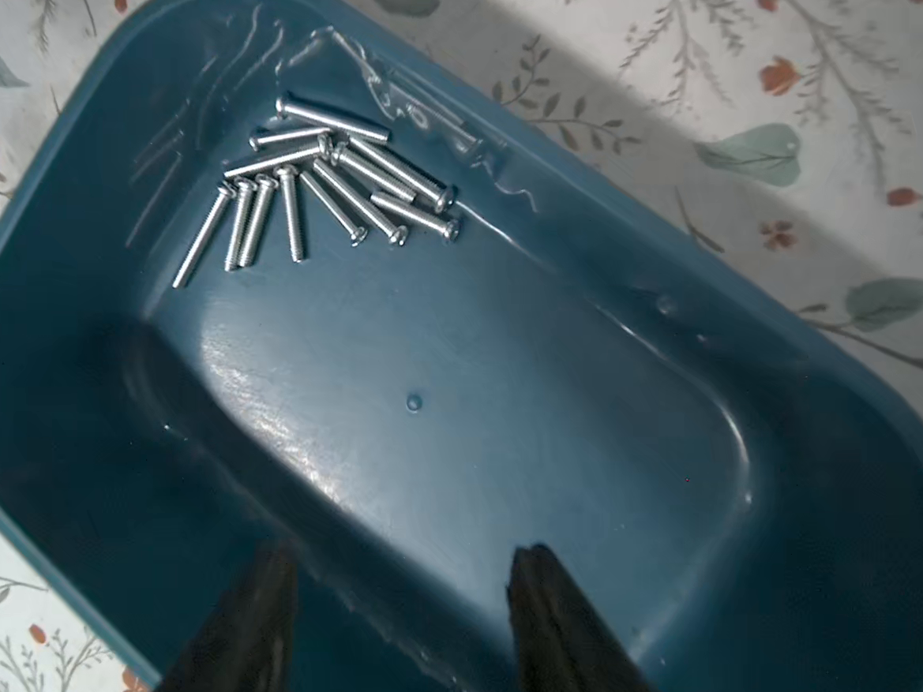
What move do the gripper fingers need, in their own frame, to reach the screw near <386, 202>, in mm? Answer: left: 11 millimetres, up: 22 millimetres and forward: 122 millimetres
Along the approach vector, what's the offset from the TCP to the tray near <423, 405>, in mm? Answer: approx. 91 millimetres
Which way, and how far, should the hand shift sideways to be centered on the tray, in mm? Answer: right: 3 millimetres
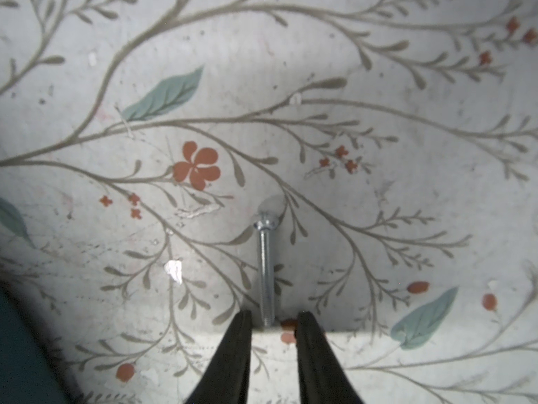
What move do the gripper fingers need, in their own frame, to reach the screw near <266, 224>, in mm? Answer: left: 5 millimetres, up: 39 millimetres and forward: 9 millimetres
